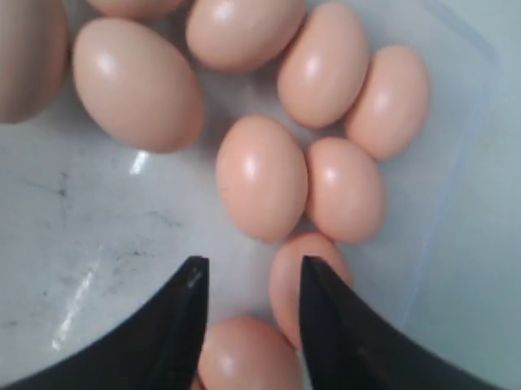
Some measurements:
alignment move for the brown egg @ (387, 115)? -> right 2.5 inches and up 1.3 inches
How far should I advance the hand so its fingertips are level with the brown egg @ (387, 115)? -> ~3.6 inches
